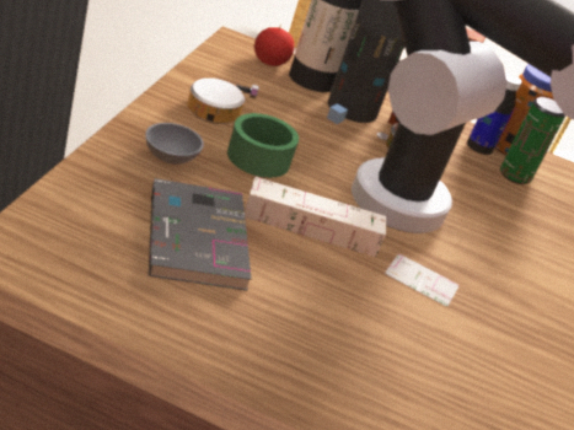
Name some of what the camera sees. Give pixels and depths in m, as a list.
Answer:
- box (316,216): 1.091 m
- bowl (173,143): 1.189 m
- bottle (332,10): 1.372 m
- can (215,101): 1.260 m

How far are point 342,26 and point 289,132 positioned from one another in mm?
264

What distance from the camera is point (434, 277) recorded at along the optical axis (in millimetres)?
1116

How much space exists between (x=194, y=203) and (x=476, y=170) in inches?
20.69

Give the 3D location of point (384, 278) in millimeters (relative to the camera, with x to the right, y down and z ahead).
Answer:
(121, 79, 1085)

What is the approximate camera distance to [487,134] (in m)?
1.413

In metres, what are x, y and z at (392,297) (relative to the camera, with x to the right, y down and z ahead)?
(0.128, 0.101, 1.058)

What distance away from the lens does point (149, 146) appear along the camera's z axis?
44.73 inches

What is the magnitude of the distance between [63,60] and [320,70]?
1.789ft

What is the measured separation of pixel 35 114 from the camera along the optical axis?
5.327 ft

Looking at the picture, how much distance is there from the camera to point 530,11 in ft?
3.466

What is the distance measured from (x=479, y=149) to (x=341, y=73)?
0.866 ft

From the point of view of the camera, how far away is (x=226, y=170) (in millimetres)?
1184

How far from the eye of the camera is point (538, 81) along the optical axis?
1374 millimetres

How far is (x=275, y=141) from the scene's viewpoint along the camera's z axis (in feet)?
4.103
